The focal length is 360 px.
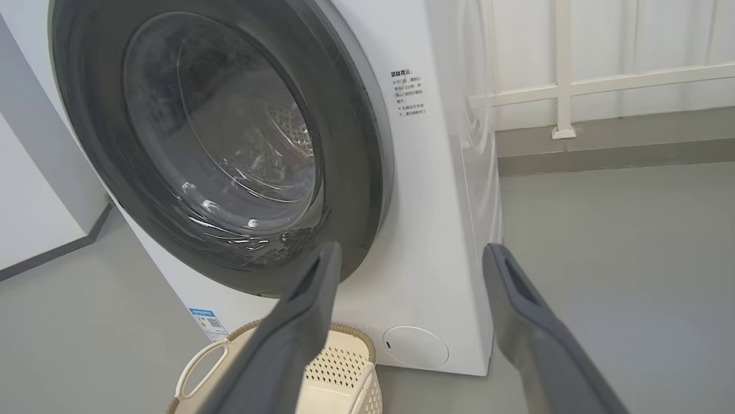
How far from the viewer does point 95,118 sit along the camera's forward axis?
1.647 feet

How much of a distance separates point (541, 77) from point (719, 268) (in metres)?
0.650

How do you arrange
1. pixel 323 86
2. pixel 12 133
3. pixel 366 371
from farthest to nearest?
pixel 12 133
pixel 366 371
pixel 323 86

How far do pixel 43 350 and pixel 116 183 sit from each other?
74.0 centimetres

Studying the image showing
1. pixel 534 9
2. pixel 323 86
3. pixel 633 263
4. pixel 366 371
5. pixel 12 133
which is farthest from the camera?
pixel 12 133

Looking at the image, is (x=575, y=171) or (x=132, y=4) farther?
(x=575, y=171)

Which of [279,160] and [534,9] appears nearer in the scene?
[279,160]

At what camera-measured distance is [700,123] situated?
3.000 feet

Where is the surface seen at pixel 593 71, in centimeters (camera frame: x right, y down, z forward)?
(64.2, -38.4, 95.0)

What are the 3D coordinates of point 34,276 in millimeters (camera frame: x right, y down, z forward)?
(-1219, 255, 1388)

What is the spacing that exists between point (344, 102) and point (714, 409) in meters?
0.591

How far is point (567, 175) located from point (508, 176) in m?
0.171

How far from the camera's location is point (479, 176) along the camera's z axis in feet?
1.675

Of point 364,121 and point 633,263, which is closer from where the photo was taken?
point 364,121

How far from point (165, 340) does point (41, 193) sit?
3.110 ft

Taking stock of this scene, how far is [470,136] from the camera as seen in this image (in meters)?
0.453

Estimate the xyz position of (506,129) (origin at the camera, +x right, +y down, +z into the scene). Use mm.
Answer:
(451, -249, 1123)

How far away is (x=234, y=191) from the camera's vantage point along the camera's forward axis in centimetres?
58.1

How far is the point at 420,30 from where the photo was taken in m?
0.315

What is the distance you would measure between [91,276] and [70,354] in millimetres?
405

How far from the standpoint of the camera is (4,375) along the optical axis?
0.919 metres

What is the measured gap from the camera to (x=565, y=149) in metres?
1.014

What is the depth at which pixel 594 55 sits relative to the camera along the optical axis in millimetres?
927
